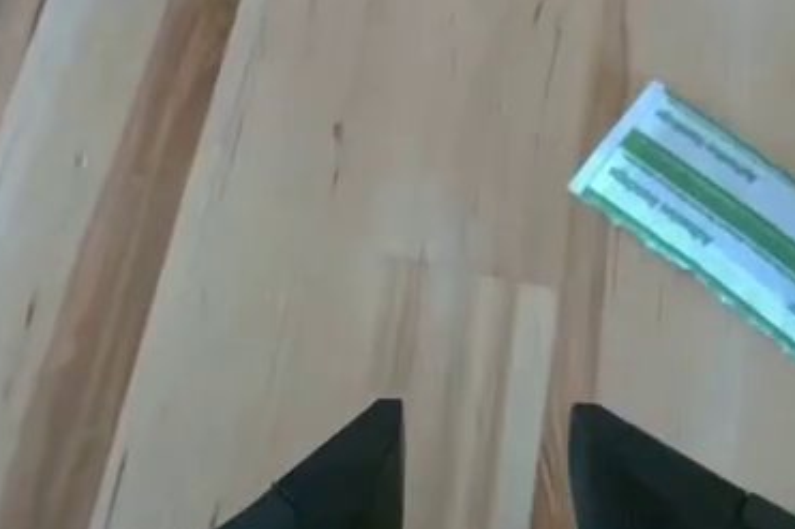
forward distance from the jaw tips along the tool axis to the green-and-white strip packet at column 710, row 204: 3 in.
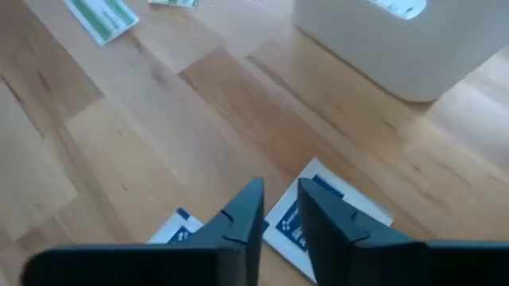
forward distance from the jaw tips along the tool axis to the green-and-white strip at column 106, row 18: 5 in.
